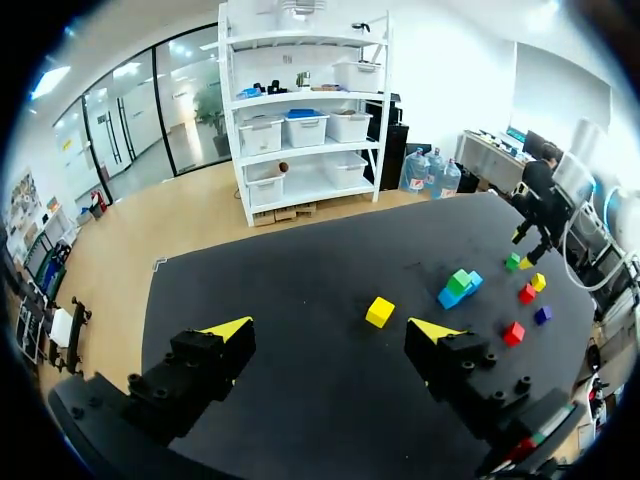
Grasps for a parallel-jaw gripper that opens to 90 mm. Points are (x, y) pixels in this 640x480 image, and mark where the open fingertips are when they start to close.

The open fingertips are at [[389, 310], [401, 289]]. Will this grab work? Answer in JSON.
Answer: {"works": false, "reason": "finger_hits_object"}

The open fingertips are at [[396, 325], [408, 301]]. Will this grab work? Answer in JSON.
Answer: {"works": false, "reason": "misses"}

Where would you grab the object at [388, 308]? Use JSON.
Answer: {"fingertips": [[364, 307], [393, 323]]}

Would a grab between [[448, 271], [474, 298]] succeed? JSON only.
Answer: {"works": true}

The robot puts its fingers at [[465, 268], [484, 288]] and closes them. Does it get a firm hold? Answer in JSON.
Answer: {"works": false, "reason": "misses"}

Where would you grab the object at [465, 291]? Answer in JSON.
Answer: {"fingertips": [[450, 272], [472, 297]]}

